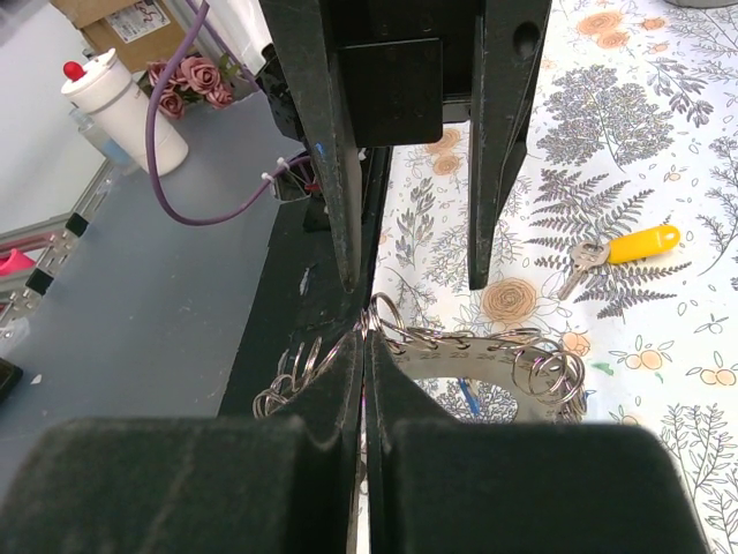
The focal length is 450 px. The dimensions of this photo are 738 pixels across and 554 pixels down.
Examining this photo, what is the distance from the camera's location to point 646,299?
29.6cm

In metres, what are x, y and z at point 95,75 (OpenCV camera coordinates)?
(-0.356, -0.267, 0.580)

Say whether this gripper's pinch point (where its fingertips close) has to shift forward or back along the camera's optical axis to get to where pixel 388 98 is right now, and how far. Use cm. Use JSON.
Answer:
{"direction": "forward", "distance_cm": 3.3}

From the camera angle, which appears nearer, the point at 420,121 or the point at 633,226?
the point at 420,121

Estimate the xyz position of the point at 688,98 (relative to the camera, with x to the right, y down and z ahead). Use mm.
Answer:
(272, -156, 380)

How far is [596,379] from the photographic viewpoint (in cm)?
28.0

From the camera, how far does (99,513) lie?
0.030 metres

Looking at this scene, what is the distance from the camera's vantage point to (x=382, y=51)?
16.4 centimetres

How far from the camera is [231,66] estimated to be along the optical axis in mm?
721

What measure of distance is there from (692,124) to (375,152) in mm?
294

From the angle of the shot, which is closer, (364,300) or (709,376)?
(709,376)

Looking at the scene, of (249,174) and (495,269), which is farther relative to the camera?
(249,174)

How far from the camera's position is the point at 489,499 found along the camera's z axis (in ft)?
0.098

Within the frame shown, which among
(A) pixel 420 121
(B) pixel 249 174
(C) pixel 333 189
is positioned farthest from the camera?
(B) pixel 249 174

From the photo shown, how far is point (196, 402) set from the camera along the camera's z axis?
401 mm

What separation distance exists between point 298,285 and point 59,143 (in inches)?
95.02

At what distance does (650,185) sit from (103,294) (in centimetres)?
60.3

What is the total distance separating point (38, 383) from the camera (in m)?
0.512

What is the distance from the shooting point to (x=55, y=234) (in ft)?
2.254

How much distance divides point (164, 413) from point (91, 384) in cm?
12.7

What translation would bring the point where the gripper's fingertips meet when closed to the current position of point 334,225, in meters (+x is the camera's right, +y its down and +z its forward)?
(-0.011, -0.039, 0.009)

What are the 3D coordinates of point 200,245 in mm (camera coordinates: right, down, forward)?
(-204, -44, 545)

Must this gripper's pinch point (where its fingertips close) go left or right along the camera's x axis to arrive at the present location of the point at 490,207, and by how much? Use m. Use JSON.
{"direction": "right", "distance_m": 0.041}

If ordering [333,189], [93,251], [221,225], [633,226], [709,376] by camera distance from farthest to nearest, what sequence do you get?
1. [93,251]
2. [221,225]
3. [633,226]
4. [709,376]
5. [333,189]

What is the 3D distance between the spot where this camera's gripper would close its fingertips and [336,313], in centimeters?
24.8

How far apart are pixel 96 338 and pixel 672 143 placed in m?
0.607

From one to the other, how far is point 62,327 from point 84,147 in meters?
2.238
